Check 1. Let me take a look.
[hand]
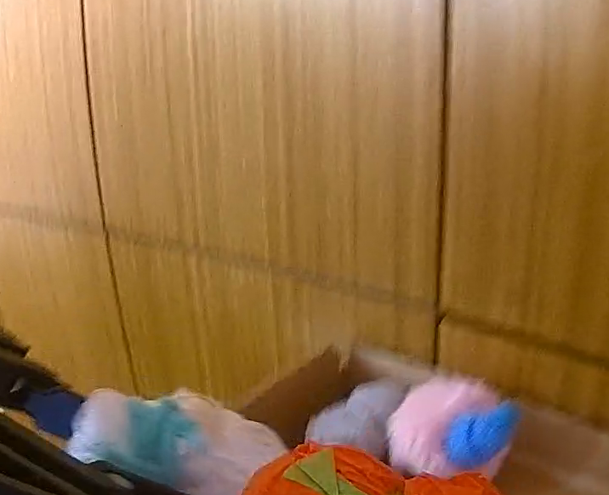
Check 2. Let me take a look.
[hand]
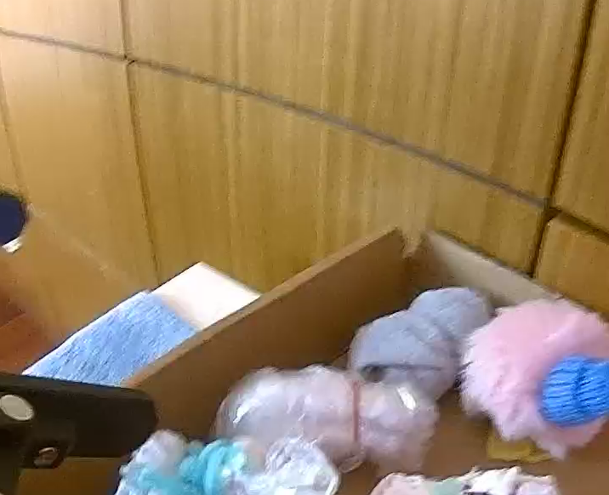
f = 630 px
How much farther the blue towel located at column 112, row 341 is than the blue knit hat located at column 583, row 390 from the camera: 84 mm.
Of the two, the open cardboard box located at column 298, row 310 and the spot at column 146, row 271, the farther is the spot at column 146, row 271.
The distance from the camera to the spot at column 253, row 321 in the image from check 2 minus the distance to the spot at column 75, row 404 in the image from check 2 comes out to 107 mm.
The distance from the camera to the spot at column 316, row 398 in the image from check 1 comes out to 339 mm.
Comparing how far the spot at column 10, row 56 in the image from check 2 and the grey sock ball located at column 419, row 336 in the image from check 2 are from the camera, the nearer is the grey sock ball located at column 419, row 336 in the image from check 2.
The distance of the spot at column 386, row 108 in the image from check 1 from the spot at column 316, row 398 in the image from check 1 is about 158 mm.
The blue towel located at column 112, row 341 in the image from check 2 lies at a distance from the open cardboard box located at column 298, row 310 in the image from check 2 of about 94 mm.
